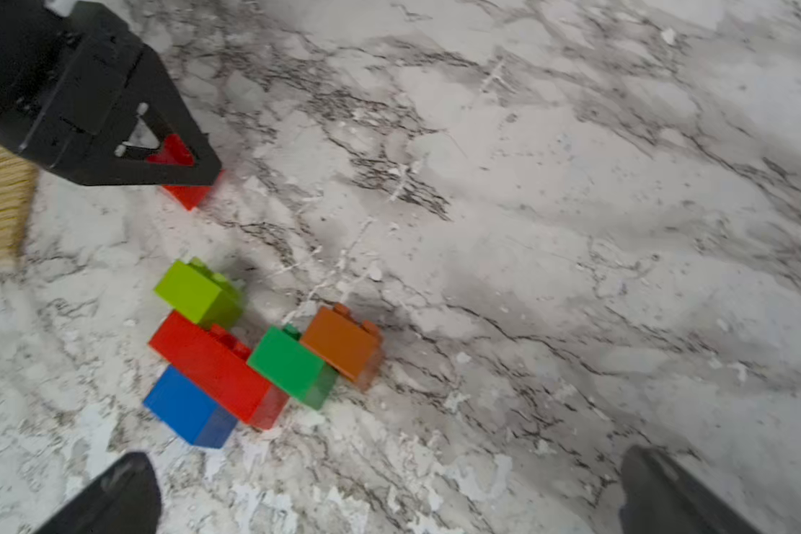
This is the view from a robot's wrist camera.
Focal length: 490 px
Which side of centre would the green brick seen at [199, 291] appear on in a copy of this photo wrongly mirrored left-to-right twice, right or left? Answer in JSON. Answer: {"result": "left"}
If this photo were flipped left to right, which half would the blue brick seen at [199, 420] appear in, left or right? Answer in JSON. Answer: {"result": "right"}
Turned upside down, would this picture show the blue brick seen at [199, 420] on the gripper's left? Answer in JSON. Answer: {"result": "no"}
